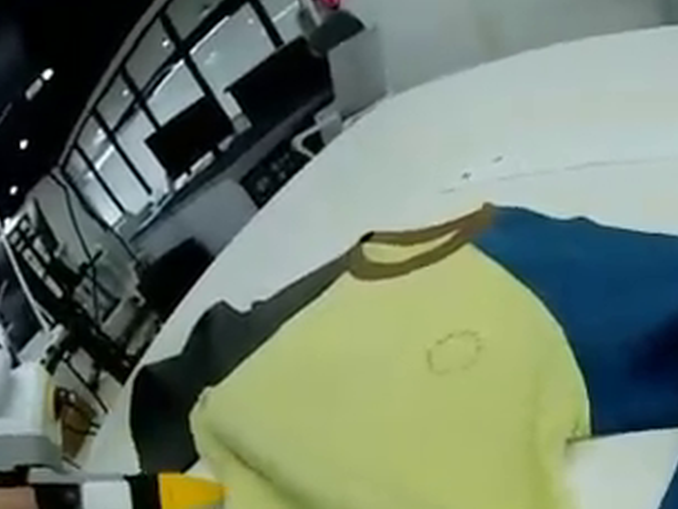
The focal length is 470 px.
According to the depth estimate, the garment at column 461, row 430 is nineteen centimetres from the camera.
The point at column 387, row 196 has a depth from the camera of fifty-two centimetres.
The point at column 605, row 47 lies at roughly sixty-seven centimetres from the camera.
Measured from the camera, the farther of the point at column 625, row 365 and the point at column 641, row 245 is the point at column 641, row 245.
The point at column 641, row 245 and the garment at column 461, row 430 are fifteen centimetres apart.
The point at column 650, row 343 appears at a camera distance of sixteen centimetres.
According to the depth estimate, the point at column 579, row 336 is nineteen centimetres from the camera.
